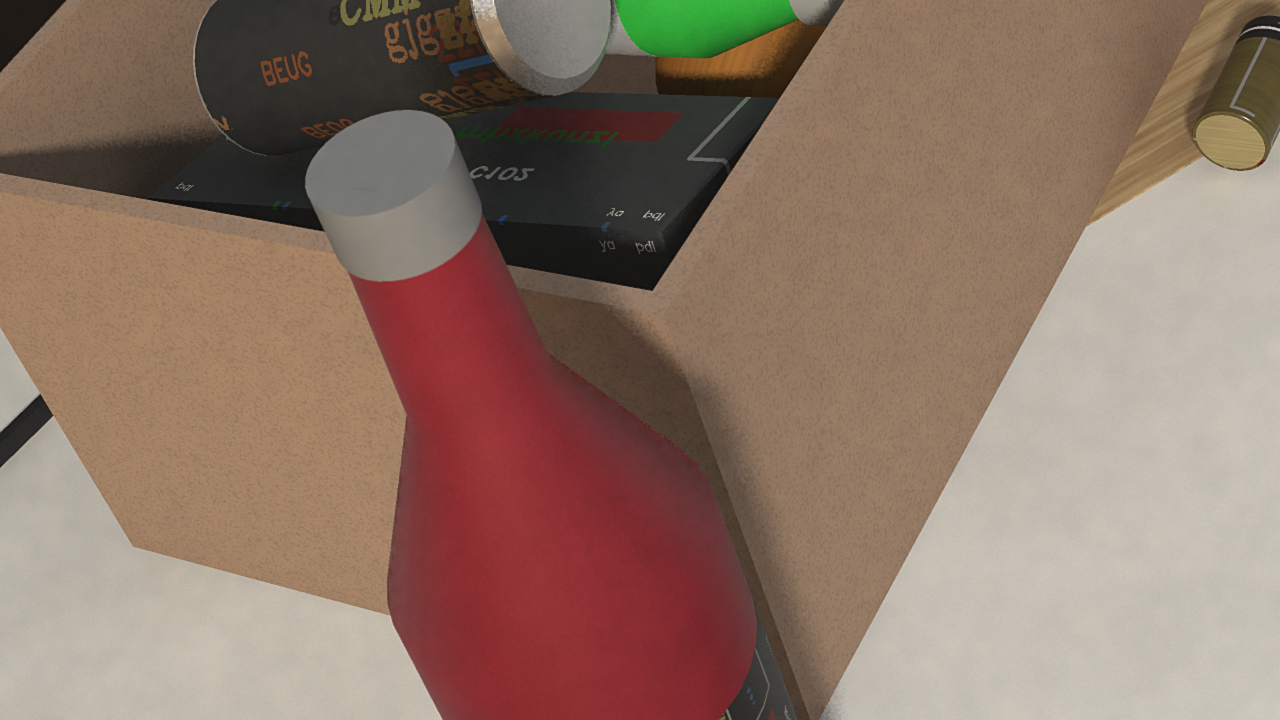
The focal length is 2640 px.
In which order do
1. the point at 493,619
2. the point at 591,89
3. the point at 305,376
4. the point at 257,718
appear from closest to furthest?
the point at 493,619, the point at 305,376, the point at 257,718, the point at 591,89

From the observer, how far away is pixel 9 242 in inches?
30.60

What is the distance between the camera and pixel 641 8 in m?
0.780

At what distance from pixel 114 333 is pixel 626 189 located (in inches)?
6.50

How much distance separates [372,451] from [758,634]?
0.201 meters

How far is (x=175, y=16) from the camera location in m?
0.855

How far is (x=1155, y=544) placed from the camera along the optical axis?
77.7 centimetres

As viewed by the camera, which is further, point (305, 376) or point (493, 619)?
point (305, 376)

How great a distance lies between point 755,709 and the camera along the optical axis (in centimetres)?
59.4

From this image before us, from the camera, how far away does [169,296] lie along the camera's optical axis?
75.6cm

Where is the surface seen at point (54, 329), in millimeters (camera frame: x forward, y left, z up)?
(804, 178, 9)

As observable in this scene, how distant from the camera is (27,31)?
2679 millimetres

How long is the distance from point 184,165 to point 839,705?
28.5 centimetres

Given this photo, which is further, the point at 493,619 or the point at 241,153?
the point at 241,153

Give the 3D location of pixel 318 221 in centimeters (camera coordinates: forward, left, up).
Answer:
(78.9, 9.6, 4.1)

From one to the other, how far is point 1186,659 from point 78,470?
15.68 inches

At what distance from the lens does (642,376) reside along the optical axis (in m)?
0.671

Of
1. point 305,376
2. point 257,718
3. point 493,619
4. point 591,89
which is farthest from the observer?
point 591,89

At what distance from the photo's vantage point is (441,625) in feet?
1.828

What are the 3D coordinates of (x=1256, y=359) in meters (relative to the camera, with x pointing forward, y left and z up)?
(0.818, -0.191, 0.000)

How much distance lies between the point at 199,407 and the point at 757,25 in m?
0.203

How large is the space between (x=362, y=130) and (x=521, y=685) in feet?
0.406

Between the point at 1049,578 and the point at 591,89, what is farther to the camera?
the point at 591,89
